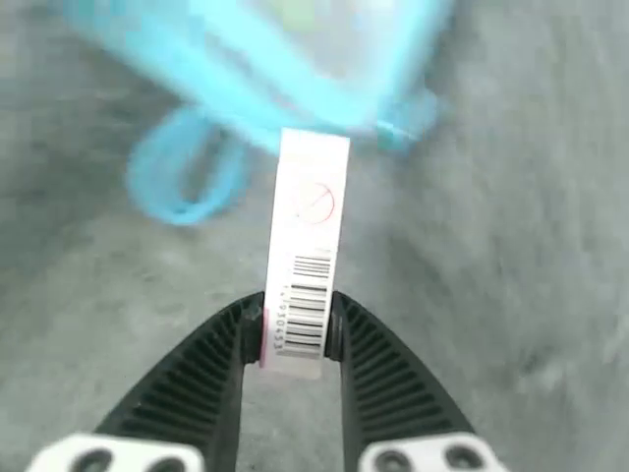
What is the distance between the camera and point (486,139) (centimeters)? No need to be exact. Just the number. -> 22
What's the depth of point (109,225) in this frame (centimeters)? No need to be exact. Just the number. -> 20
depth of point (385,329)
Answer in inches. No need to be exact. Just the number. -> 4
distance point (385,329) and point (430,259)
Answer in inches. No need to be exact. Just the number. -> 4
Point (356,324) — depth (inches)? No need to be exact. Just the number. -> 5
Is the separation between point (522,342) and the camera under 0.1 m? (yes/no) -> No.
